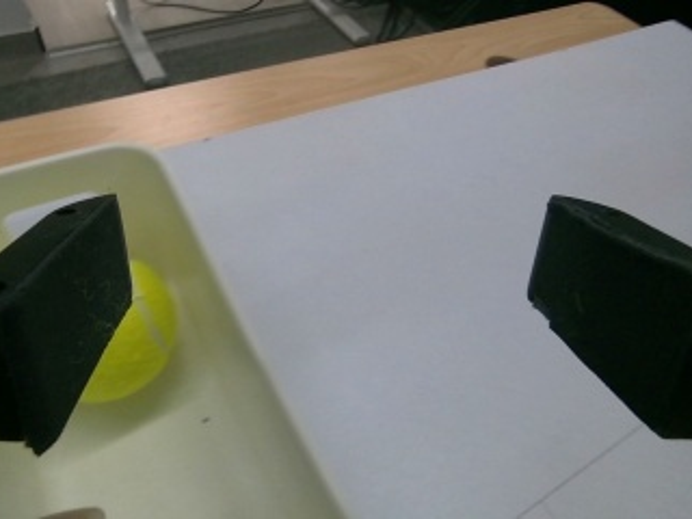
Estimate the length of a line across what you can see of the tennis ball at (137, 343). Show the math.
Physical size ≈ 5.3 cm
Edge pixels: (117, 399), (161, 279)
Apparent size = √((161 - 117)² + (399 - 279)²) = 128 px
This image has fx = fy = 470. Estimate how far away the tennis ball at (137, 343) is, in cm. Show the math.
Depth = focal length × physical size / apparent size = 470 × 5.3 / 128 = 19.5 cm
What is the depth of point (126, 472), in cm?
21.0
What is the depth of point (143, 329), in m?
0.193
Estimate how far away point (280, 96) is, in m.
0.431
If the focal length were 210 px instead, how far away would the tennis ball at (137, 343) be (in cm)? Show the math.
Depth = focal length × physical size / apparent size = 210 × 5.3 / 128 = 8.7 cm
